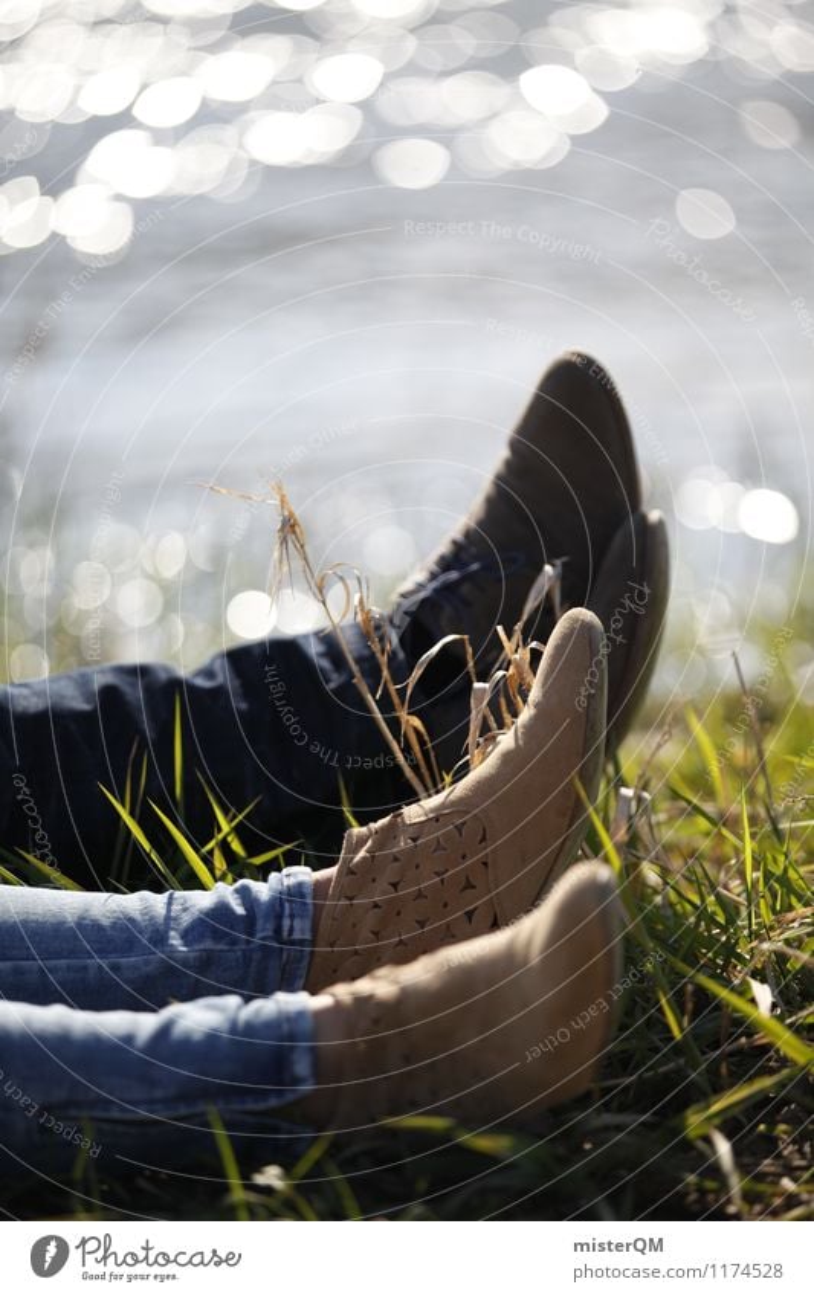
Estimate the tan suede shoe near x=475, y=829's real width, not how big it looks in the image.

0.09 metres

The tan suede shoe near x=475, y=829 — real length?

0.28 metres

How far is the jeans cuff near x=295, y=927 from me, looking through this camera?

1.23 metres

